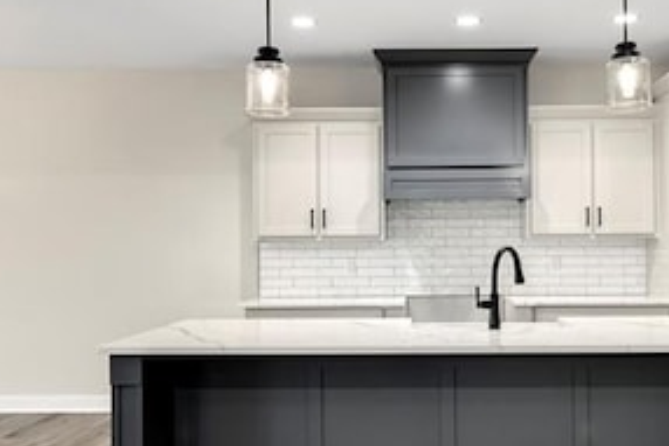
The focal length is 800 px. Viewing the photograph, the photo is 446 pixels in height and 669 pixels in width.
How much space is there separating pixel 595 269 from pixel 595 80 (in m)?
1.43

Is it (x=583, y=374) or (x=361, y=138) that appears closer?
(x=583, y=374)

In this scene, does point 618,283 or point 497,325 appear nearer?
point 497,325

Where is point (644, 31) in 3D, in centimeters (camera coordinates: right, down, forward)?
(200, -123, 498)

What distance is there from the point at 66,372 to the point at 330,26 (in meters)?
3.36

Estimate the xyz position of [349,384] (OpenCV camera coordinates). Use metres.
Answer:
(0.07, 0.69, 3.41)

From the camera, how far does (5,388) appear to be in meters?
6.34

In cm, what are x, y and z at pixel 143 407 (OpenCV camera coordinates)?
(-72, 71, 311)

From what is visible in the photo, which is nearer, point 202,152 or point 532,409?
point 532,409

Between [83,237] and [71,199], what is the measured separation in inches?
11.8

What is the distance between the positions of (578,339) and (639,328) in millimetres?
501

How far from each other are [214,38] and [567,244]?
294 centimetres

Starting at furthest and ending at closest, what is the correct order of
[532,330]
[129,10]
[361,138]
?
[361,138] → [129,10] → [532,330]

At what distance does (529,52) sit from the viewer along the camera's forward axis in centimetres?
529

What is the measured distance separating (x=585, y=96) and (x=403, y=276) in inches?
76.4

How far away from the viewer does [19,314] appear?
20.9ft

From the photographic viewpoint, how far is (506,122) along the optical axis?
535 cm

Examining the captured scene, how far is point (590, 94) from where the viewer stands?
5896 millimetres

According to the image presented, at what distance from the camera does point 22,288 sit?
6.36 metres

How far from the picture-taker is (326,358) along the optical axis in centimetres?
331

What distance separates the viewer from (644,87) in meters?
3.20

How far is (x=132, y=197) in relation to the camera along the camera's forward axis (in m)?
6.30

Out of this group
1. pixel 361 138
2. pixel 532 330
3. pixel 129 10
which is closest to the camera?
pixel 532 330
